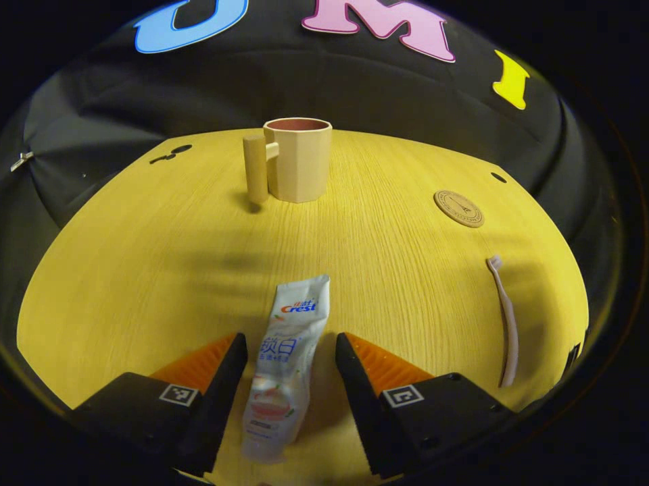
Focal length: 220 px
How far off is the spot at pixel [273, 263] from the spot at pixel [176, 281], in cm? 9.5 cm.
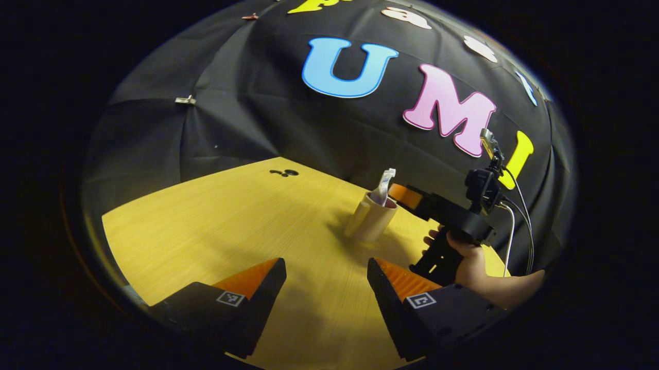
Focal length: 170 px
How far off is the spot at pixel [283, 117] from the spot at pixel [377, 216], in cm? 54.4 cm.
